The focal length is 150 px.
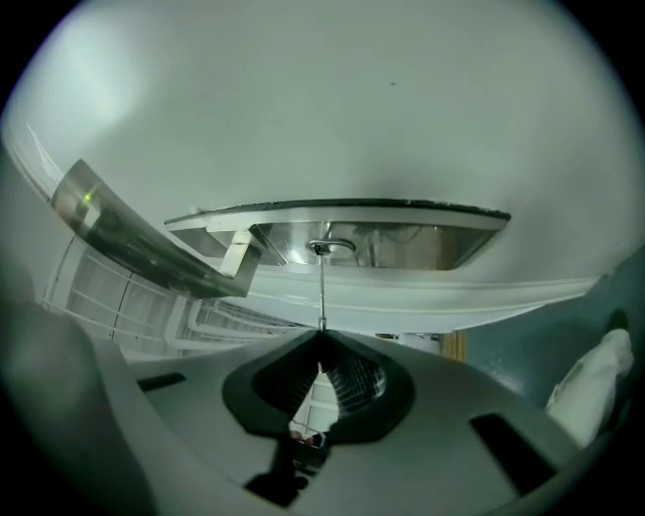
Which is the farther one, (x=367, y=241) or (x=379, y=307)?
(x=379, y=307)

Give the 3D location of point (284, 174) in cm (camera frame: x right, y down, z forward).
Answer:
(-2.3, -4.8, 8.3)

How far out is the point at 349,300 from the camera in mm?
264

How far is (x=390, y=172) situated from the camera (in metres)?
0.071

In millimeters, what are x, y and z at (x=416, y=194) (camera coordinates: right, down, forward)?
(55, -36, 79)

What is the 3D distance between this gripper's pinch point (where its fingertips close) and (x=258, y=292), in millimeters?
254

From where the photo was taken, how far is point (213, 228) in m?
0.117

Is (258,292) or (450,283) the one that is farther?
(258,292)

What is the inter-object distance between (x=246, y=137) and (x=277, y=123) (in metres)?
0.020

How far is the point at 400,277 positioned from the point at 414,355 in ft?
0.492

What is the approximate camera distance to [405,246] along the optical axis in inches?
4.27

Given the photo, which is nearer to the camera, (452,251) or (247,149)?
(247,149)

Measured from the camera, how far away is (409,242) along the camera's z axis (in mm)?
105

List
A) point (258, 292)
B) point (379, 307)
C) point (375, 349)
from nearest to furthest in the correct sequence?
1. point (375, 349)
2. point (379, 307)
3. point (258, 292)

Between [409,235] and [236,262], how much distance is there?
13.3 centimetres

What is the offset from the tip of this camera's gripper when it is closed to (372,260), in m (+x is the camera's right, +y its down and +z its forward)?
(0.050, -0.048, 0.025)

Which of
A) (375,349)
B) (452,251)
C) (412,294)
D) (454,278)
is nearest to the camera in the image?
(375,349)

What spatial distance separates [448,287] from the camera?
7.61 inches

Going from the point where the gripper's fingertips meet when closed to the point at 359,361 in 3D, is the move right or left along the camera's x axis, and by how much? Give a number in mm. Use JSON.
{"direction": "right", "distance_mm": 25}

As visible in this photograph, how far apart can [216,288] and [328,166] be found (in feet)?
0.349

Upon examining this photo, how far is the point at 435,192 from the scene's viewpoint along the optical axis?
74 millimetres

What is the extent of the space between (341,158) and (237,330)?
2.065m

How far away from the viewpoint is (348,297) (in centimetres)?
25.8

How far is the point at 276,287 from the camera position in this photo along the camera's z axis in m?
0.282

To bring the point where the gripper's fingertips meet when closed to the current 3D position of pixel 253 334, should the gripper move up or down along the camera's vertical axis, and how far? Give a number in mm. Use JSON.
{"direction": "down", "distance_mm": 1002}

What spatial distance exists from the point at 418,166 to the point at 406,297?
0.219 m

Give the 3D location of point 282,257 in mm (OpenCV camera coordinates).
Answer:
(-40, 3, 144)
